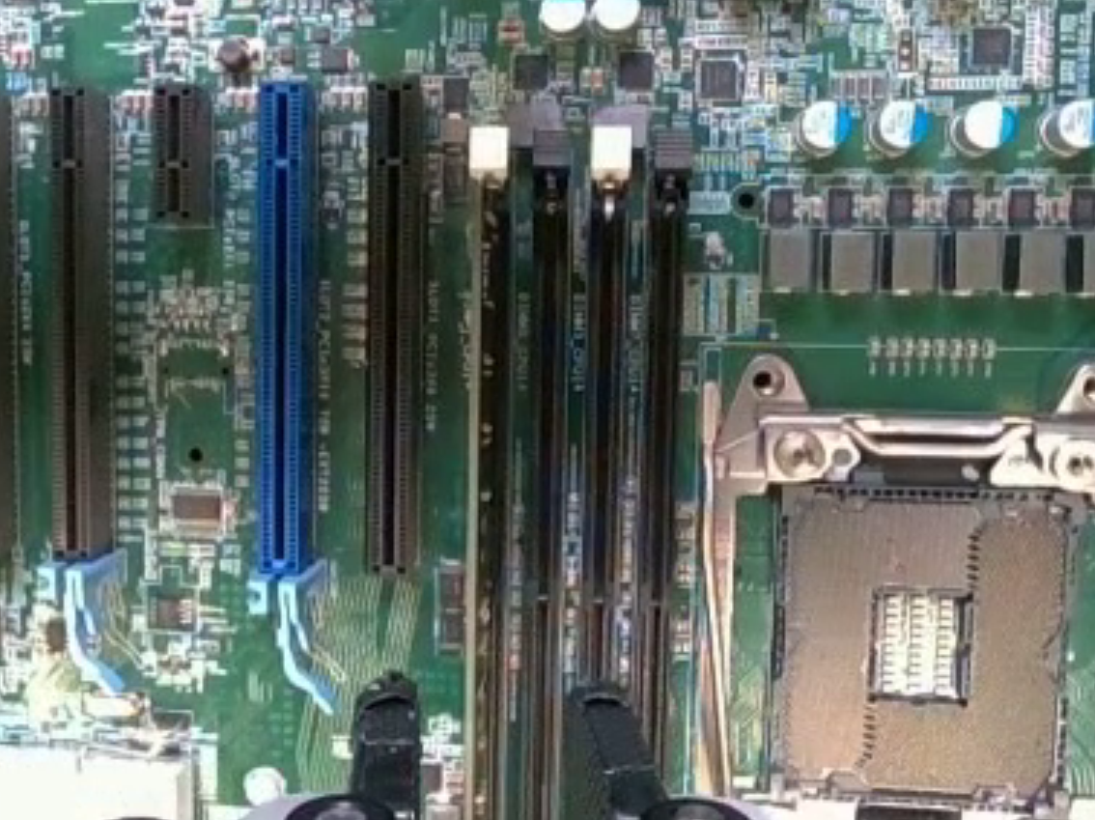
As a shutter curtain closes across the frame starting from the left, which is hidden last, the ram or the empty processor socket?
the empty processor socket
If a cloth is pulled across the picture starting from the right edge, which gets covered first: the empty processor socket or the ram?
the empty processor socket
